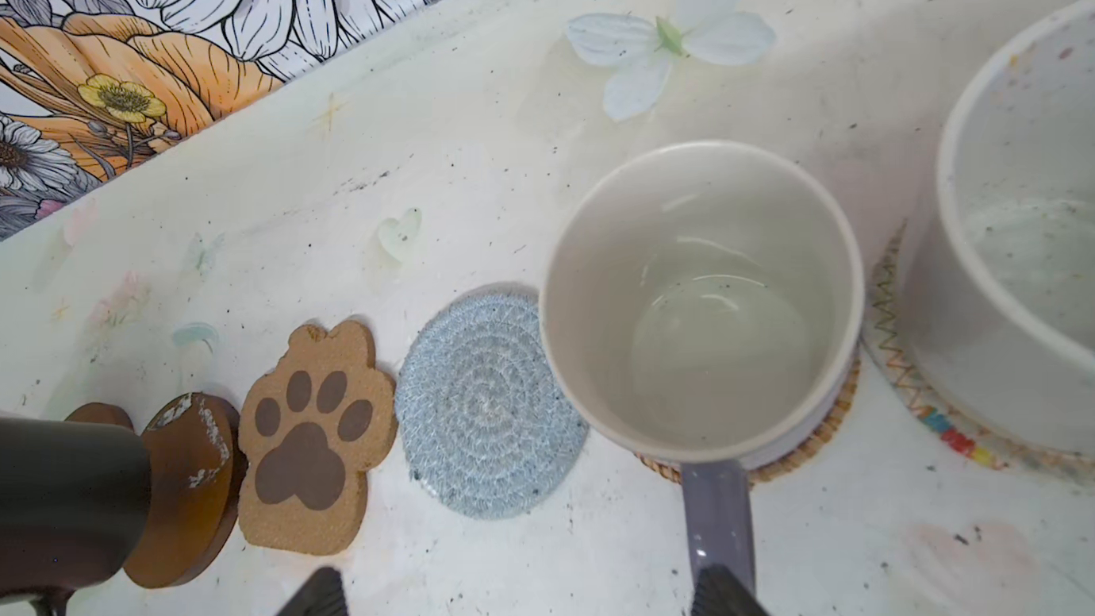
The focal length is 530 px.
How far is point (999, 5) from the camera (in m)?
0.22
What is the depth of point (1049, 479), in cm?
16.9
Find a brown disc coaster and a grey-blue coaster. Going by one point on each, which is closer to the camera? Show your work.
Brown disc coaster: pixel (193, 495), depth ≈ 32.1 cm
Grey-blue coaster: pixel (490, 399), depth ≈ 26.0 cm
Comparison: 26.0 < 32.1
Closer: grey-blue coaster
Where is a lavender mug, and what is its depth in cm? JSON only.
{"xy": [702, 298], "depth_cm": 22.3}
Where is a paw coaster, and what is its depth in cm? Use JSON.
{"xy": [316, 429], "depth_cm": 30.2}
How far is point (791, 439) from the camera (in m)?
0.13
